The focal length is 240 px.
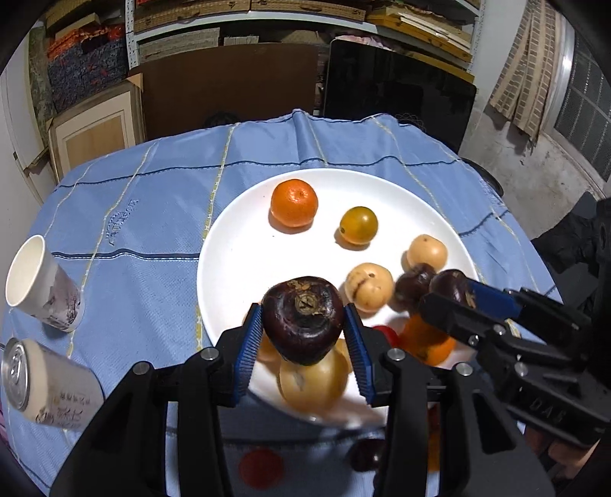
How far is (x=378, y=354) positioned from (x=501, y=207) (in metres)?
0.42

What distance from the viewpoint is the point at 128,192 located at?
269 millimetres

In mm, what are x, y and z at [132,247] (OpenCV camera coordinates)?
(-187, -5, 211)

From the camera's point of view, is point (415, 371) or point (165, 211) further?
point (165, 211)

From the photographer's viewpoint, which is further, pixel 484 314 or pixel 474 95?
pixel 474 95

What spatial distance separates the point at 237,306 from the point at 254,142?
0.29 metres

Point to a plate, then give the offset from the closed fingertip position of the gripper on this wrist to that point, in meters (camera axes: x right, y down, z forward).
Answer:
[229,245], offset (-0.063, -0.041, 0.070)

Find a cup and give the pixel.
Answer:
[42,285]

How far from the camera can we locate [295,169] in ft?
1.04

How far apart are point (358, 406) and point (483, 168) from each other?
5.270ft

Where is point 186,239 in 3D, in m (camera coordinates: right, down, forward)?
(-0.121, -0.013, 0.227)

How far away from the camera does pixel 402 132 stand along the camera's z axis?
438 mm

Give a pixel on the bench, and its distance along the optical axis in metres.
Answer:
[153,214], 0.245 metres

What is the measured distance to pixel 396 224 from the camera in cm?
25.3

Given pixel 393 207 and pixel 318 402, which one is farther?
pixel 393 207

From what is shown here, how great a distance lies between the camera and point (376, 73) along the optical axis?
0.83 m

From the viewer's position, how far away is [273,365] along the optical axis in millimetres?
143

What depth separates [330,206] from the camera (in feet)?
0.85

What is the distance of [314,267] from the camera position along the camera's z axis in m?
0.21

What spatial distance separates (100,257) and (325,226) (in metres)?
0.27
